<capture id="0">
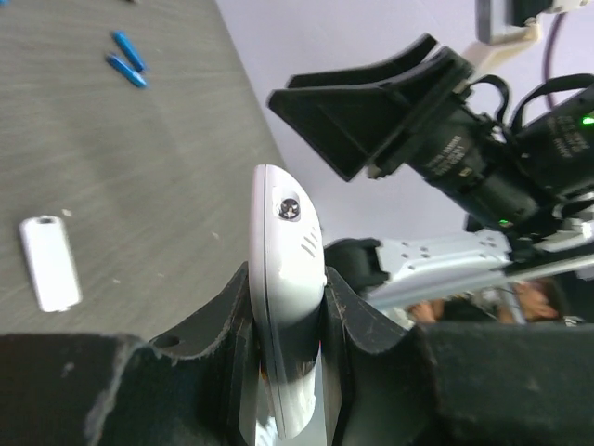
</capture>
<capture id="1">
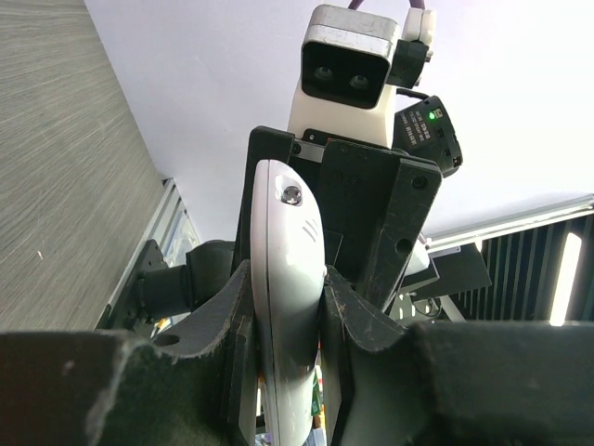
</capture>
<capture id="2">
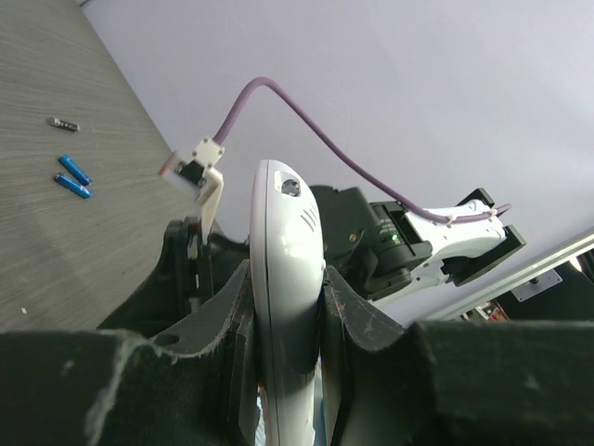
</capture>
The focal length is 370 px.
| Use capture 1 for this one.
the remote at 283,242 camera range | 3.6 inches |
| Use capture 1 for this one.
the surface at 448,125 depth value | 9.8 inches |
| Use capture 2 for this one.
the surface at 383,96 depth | 30.4 inches |
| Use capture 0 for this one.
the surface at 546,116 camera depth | 9.2 inches |
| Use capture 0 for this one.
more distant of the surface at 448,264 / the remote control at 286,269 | The surface at 448,264 |
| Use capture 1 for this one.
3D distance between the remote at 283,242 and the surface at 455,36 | 27.7 inches |
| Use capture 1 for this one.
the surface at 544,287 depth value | 105.1 inches |
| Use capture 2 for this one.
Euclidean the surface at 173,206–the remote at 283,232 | 23.6 inches |
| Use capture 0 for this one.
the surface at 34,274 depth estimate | 8.8 inches |
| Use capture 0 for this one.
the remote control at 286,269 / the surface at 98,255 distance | 9.4 inches |
